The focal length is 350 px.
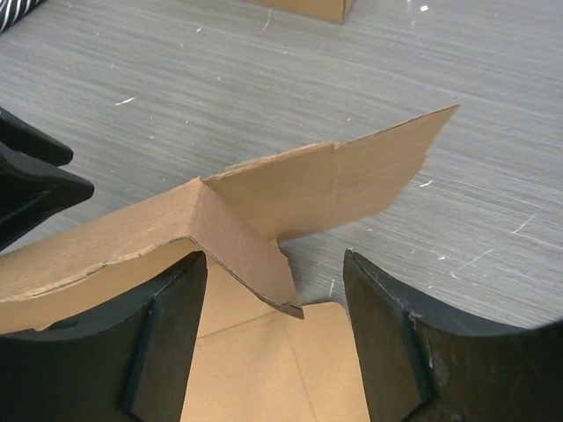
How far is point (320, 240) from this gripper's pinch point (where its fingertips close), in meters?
0.187

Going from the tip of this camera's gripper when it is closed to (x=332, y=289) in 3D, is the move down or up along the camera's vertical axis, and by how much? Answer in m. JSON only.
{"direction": "down", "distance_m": 0.051}

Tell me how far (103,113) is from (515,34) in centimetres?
46.2

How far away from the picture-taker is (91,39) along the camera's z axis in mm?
427

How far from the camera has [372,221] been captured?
0.330m

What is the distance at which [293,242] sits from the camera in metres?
0.333

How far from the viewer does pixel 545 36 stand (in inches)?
14.14

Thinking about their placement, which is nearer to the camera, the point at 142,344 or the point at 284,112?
the point at 142,344

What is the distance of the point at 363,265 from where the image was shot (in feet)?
0.401

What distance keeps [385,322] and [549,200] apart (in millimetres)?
319

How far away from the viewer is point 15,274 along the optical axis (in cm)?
15.8

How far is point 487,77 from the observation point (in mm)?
354

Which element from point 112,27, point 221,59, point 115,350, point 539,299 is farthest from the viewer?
point 112,27

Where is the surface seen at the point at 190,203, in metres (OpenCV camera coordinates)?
(-0.035, -0.005, 0.141)

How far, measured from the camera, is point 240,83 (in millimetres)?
386

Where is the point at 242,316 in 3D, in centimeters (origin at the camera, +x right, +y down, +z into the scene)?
(-3.2, 9.3, 31.9)

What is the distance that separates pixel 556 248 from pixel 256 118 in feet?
1.018

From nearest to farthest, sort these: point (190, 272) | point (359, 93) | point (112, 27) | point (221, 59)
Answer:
point (190, 272) → point (359, 93) → point (221, 59) → point (112, 27)

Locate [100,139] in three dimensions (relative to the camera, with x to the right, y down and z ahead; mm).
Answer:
(-199, -85, 387)

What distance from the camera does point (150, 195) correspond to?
1.190 feet

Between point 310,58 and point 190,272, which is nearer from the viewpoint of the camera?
point 190,272

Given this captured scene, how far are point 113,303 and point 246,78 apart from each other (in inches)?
13.57

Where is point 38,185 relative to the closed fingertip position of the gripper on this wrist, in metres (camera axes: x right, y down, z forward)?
(-0.129, -0.034, 0.038)

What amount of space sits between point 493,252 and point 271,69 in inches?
11.56

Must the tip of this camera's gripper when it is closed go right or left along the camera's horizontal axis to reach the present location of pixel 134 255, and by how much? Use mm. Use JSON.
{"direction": "left", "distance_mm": 51}

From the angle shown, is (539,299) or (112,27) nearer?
(539,299)

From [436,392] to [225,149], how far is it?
0.330 metres
